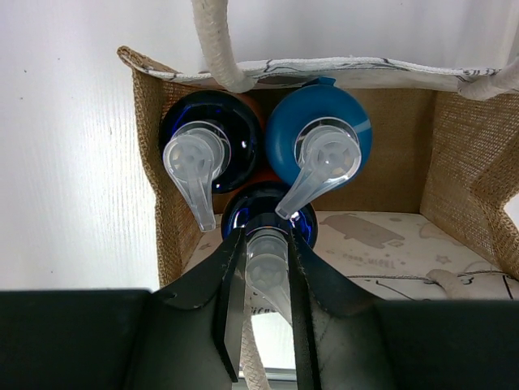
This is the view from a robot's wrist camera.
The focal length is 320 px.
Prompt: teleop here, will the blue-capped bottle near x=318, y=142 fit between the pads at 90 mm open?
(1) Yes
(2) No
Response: 1

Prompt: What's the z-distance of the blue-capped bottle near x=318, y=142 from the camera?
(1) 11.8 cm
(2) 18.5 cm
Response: 1

